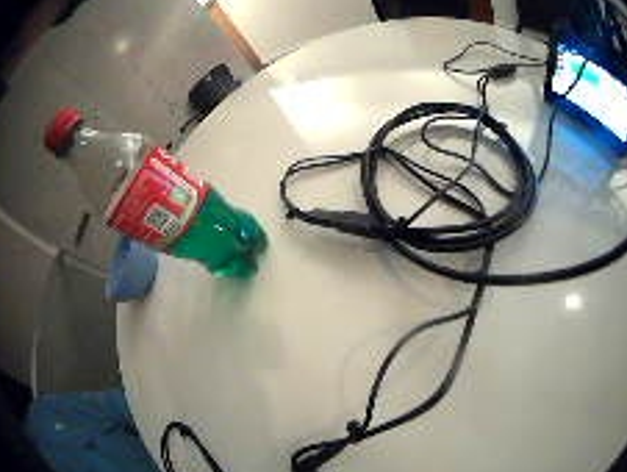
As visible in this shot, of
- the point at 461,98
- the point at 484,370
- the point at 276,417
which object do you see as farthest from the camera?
the point at 461,98

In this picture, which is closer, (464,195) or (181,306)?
(464,195)

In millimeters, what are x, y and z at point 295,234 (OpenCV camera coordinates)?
(-19, -2, 224)

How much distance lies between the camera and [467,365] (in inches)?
4.01

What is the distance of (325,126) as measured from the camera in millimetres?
293

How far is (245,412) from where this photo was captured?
157 mm

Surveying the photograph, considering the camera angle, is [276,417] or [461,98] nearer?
[276,417]

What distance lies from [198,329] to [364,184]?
10.16 inches

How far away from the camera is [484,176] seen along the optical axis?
15.5cm

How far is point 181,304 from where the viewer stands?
0.880 ft

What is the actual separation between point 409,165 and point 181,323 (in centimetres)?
34.8

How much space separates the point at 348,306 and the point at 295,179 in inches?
6.85

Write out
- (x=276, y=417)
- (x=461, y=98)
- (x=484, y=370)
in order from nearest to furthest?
(x=484, y=370)
(x=276, y=417)
(x=461, y=98)

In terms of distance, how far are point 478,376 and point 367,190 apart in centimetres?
17.2

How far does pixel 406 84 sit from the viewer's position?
26.4cm

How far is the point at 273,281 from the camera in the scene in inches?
8.26

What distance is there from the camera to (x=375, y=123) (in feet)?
0.811

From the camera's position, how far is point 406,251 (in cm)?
14.9

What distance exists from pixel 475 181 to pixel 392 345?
0.162 metres

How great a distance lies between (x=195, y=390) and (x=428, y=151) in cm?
38.3

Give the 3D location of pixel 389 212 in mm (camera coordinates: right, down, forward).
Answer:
(69, -22, 184)

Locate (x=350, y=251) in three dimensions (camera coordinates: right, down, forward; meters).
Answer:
(0.034, 0.014, 0.186)
